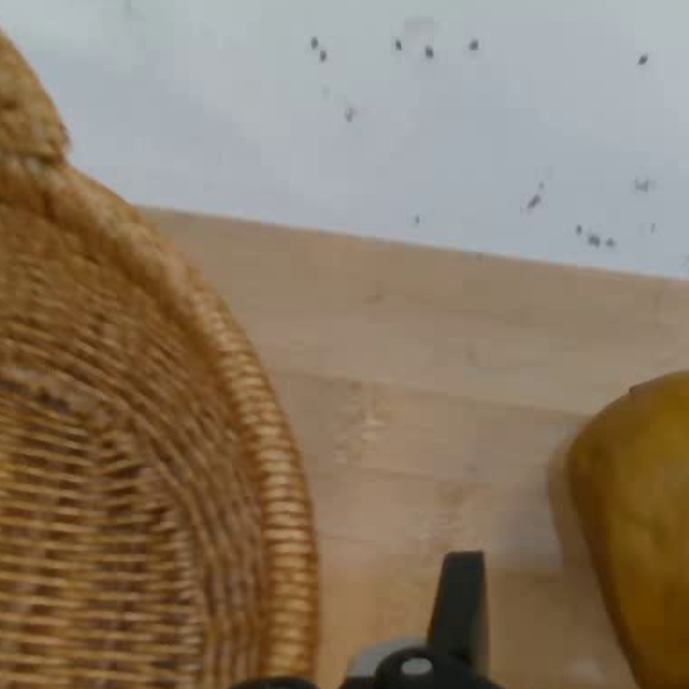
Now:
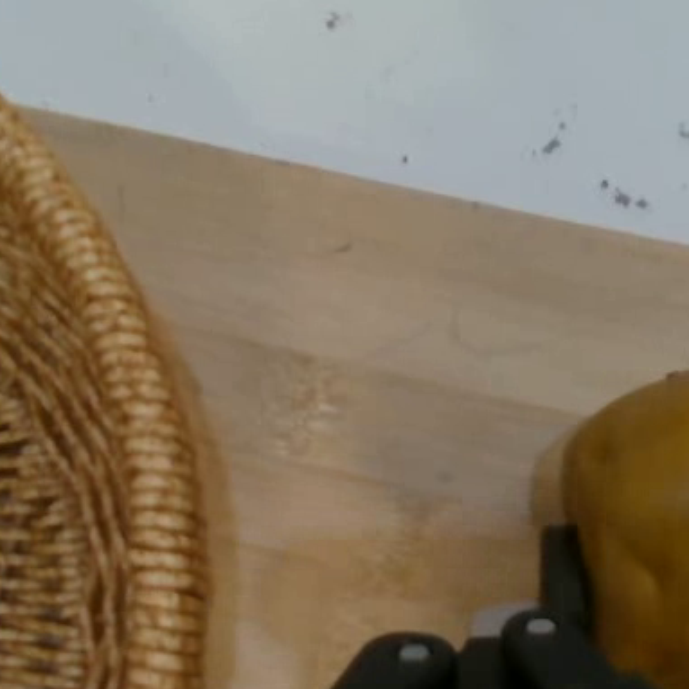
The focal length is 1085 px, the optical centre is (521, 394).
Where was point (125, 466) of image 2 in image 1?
[257, 471]
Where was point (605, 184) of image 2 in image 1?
[579, 229]
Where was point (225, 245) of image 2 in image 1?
[283, 300]
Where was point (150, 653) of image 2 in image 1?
[289, 600]
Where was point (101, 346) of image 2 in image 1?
[232, 387]
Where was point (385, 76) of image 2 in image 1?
[395, 153]
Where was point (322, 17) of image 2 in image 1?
[342, 111]
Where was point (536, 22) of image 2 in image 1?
[514, 101]
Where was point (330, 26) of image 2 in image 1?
[348, 118]
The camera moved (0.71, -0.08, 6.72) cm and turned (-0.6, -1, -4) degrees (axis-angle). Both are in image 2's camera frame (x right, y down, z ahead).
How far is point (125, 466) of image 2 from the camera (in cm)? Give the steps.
In image 1: (257, 471)
Lens distortion: small
Without the rotation = (257, 471) rotated by (0.6, 1, 4) degrees = (273, 441)
Disparity in x = 273 - 125 = 148 px
Pixels from centre = 273 - 521 = -248 px
Depth = (focal length · move right - pixels from centre · move ahead) / disparity = (1085 · 0.71 - (-248) · 6.72) / 148 = (770.35 - (-1666.56)) / 148 = 2436.91 / 148 = 16.5 cm
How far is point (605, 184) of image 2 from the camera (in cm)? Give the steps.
In image 1: (579, 229)
Lens distortion: small
Without the rotation = (579, 229) rotated by (0.6, 1, 4) degrees = (610, 222)
Disparity in y = 222 - 184 = 38 px
Pixels from centre = 222 - 394 = -172 px
Depth = (focal length · move down - pixels from centre · move ahead) / disparity = (1085 · (-0.08) - (-172) · 6.72) / 38 = (-86.8 - (-1155.84)) / 38 = 1069.04 / 38 = 28.1 cm
